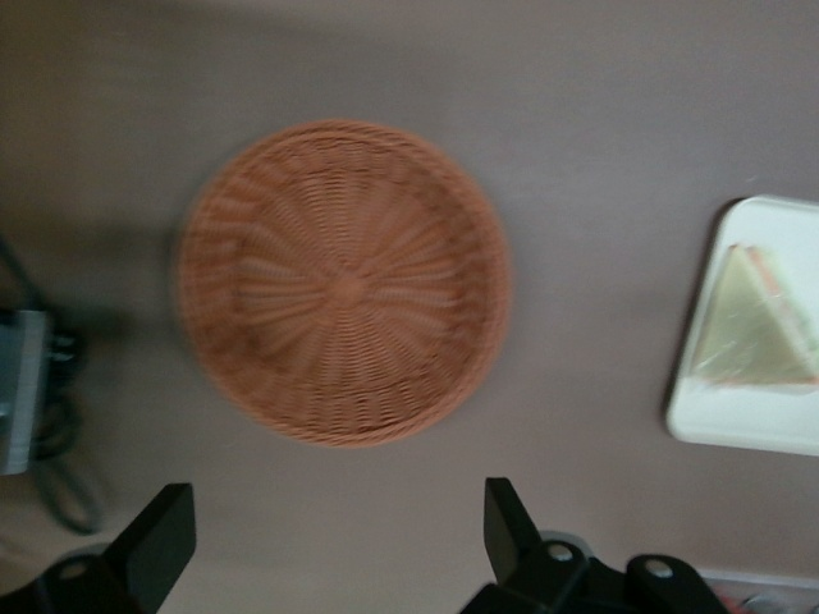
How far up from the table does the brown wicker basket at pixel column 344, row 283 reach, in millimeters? 62
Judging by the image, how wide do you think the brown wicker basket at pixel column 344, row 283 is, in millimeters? 289
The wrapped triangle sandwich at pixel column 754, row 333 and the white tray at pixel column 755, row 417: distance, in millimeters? 101
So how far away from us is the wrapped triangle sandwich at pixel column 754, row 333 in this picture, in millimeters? 530
